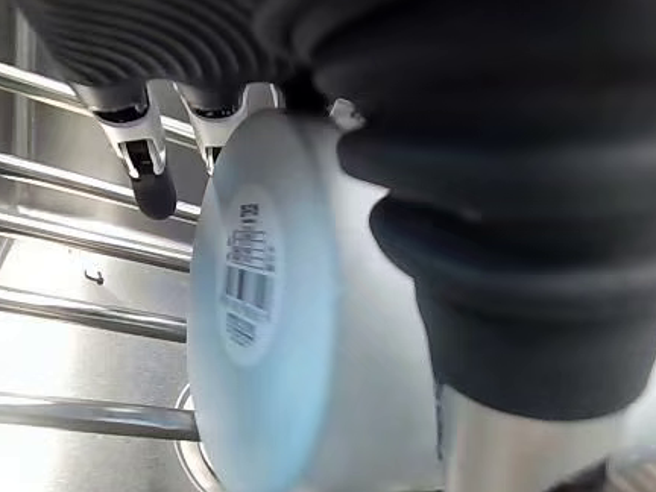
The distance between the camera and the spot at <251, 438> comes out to 9.7 cm.
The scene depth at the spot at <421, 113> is 5.7 cm.
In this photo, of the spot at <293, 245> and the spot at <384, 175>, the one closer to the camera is the spot at <384, 175>.
